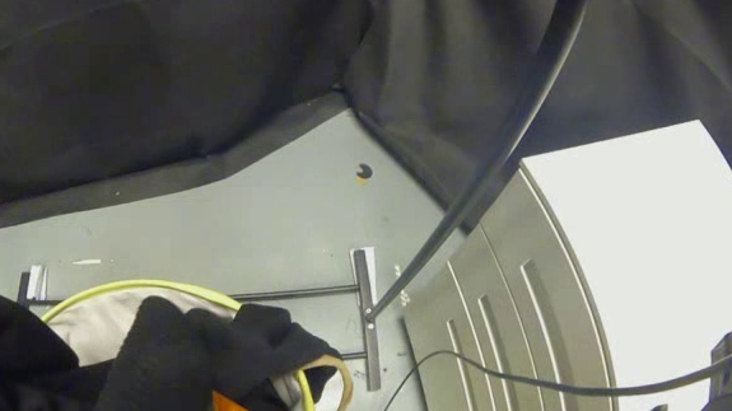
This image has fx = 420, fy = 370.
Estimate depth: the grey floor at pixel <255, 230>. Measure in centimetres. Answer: 81.9 cm
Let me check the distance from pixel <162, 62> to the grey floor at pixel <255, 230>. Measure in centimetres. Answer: 43.8 cm
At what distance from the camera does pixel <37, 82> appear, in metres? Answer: 0.570 m
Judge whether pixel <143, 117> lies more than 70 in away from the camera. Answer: nope
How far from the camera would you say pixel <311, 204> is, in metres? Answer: 0.870 m
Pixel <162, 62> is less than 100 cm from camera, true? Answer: yep
